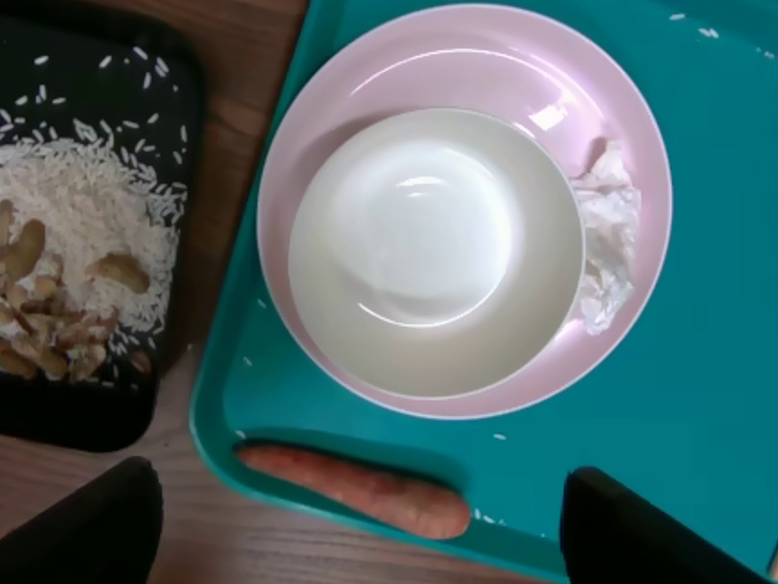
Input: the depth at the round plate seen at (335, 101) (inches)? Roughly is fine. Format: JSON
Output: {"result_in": 10}
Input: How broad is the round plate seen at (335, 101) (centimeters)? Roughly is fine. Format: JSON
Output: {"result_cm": 19}
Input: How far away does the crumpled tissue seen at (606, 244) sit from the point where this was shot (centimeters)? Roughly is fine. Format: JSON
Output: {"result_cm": 26}
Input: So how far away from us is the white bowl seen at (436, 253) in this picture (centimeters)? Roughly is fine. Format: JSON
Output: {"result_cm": 28}
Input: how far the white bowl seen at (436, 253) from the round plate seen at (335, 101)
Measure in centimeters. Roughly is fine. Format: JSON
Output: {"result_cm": 8}
